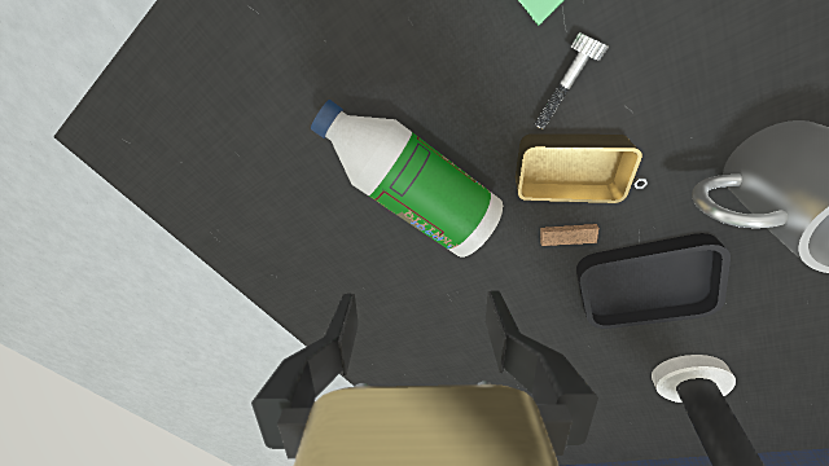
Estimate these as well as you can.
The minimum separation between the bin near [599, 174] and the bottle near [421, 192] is 16 millimeters.
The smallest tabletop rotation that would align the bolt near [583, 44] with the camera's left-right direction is 70°.
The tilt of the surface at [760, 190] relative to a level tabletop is 87°.
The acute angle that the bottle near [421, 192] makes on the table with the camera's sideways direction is 36°.
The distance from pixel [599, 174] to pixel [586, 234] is 67 millimeters.
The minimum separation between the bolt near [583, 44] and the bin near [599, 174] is 9 millimeters.
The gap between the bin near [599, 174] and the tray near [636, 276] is 82 millimeters.
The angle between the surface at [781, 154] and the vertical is 3°.
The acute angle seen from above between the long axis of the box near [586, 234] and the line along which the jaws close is 10°.
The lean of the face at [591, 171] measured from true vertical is 90°.
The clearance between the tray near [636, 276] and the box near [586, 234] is 21 millimeters.
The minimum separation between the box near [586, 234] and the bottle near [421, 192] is 67 millimeters.
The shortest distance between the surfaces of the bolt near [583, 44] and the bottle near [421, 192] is 68 millimeters.
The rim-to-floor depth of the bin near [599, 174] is 27 millimeters.
